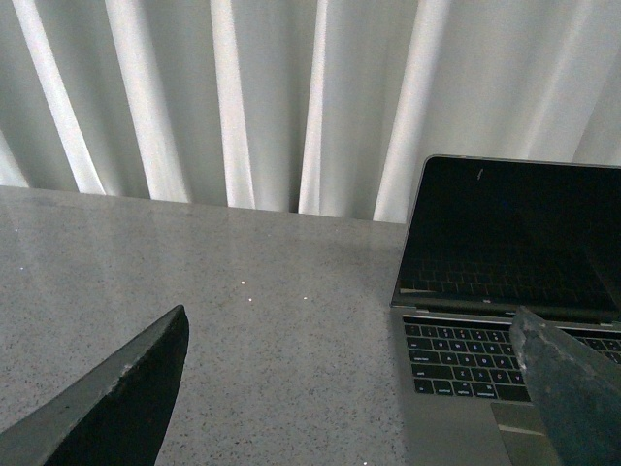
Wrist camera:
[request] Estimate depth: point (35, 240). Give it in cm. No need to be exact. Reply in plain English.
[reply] 57 cm or so.
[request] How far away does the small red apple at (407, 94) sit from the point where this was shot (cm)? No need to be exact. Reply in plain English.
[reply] I can't find the small red apple in this picture.
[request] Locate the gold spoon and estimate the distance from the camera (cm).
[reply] I don't see the gold spoon anywhere in the frame.
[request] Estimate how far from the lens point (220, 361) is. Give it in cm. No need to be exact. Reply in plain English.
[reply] Looks like 40 cm.
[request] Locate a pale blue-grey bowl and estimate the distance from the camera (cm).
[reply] I can't spot any pale blue-grey bowl.
